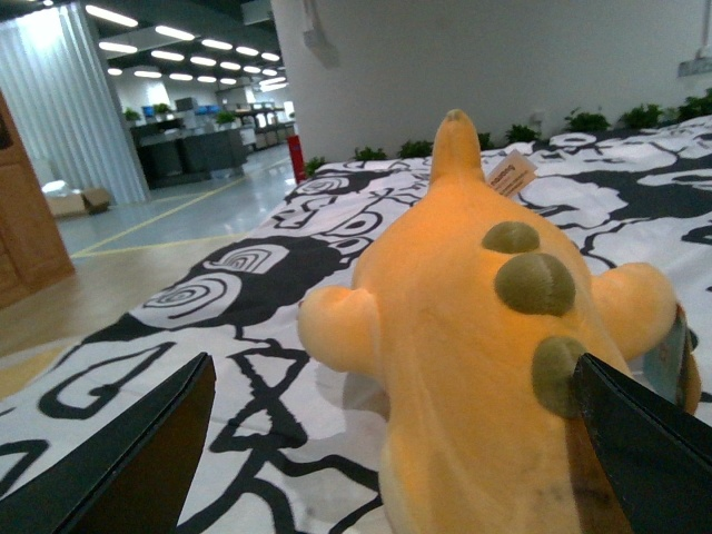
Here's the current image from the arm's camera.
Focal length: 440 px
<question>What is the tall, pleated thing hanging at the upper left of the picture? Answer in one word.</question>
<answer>Curtain</answer>
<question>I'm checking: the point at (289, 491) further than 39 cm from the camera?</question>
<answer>no</answer>
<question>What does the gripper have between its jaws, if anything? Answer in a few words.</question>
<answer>An orange plush toy</answer>
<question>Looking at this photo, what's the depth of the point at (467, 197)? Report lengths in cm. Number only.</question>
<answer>22.4</answer>
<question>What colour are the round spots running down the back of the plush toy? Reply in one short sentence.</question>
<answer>The spots are olive green.</answer>
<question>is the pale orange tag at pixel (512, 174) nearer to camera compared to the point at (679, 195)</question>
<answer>yes</answer>
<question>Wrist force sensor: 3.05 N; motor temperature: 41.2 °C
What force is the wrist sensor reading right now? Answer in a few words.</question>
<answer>3.05 N</answer>
